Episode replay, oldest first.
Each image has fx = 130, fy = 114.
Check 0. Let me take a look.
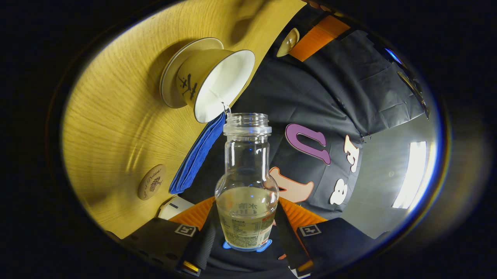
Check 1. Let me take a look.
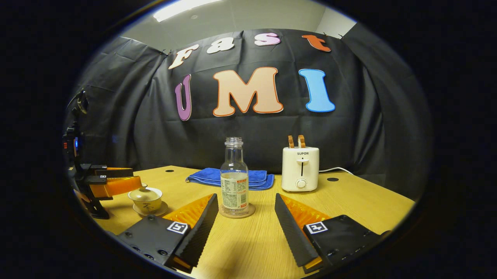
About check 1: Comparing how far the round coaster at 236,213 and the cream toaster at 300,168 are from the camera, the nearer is the round coaster.
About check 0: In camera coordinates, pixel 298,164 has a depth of 669 millimetres.
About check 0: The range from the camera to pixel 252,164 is 98 millimetres.
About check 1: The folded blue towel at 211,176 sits 534 millimetres from the camera.
